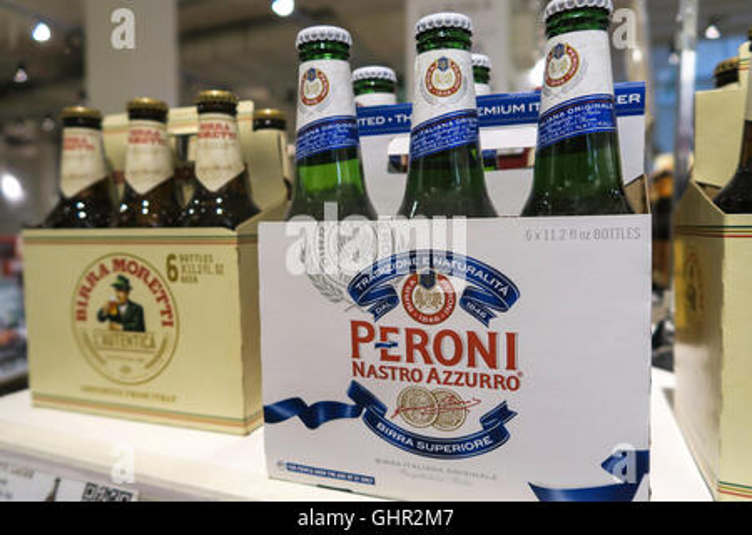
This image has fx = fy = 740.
[request] The bottle label at (577, 87) is how far from the camera in centimetres?
[reply] 35.8 centimetres
[request] What is the length of the bottle label at (577, 87) at its widest or tallest, whichever is longer in centimetres?
[reply] 5.3 centimetres
[request] Let's figure out how wide the bottle label at (577, 87) is. Use centimetres.
[reply] 3.4 centimetres
[request] length the bottle cap at (443, 22) please
Use centimetres.
[reply] 2.9 centimetres
